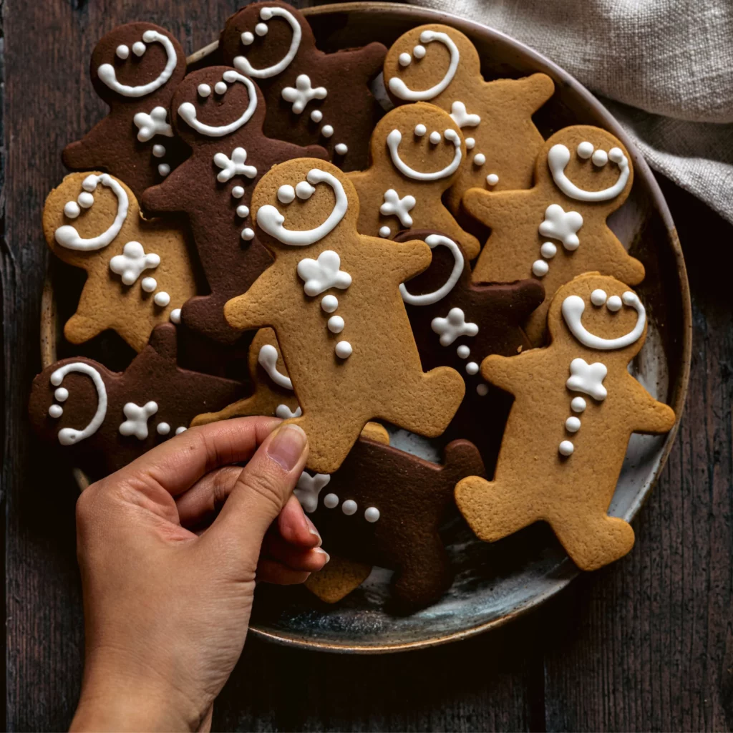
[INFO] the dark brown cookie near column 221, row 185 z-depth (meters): 0.439
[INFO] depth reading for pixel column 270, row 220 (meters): 0.398
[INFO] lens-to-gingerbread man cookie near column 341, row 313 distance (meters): 0.405
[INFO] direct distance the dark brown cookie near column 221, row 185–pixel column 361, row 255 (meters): 0.070
